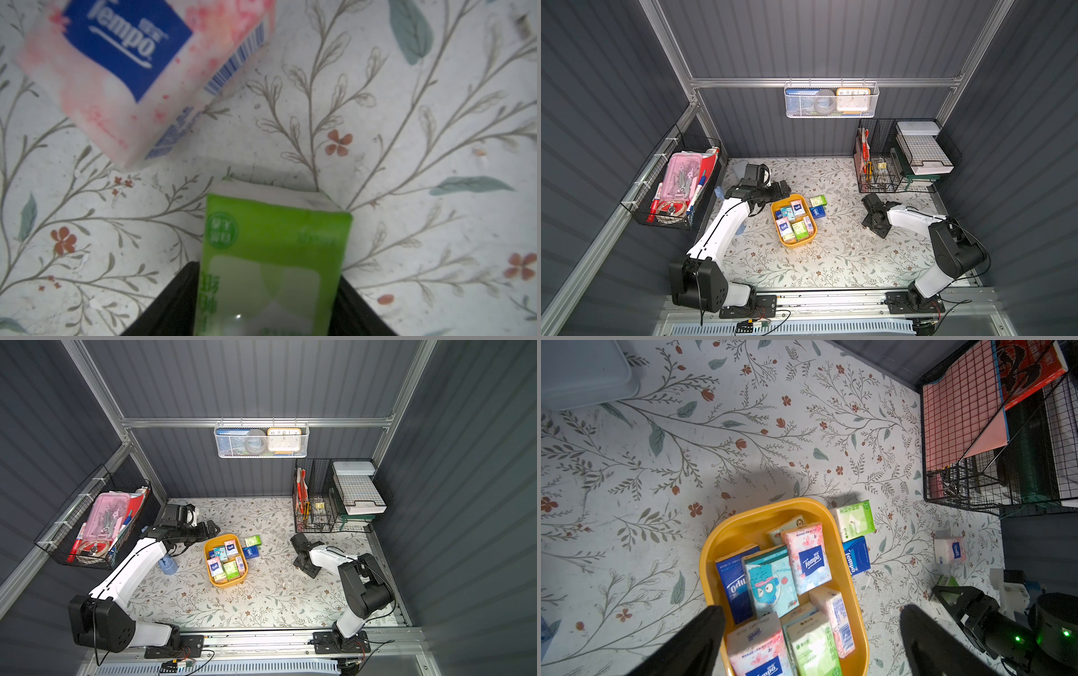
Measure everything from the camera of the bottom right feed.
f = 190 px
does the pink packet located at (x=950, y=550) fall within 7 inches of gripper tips no
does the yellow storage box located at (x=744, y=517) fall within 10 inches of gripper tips yes
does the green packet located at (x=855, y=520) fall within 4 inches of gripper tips no
